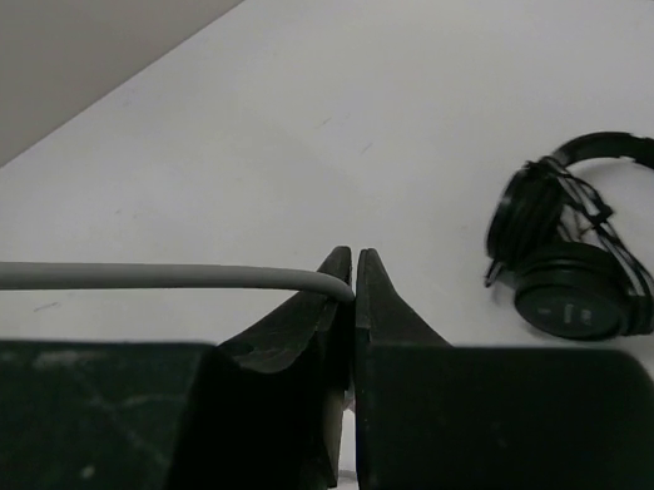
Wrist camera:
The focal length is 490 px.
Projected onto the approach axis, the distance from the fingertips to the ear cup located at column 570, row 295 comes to 61 millimeters.
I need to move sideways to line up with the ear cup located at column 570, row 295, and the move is 121 millimeters right.
